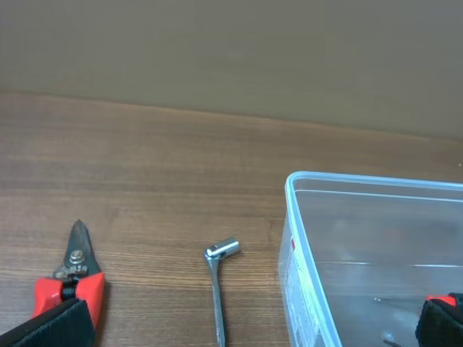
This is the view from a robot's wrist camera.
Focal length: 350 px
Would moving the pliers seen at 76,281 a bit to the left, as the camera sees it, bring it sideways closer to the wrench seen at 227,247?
no
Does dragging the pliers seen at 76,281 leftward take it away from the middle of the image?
yes
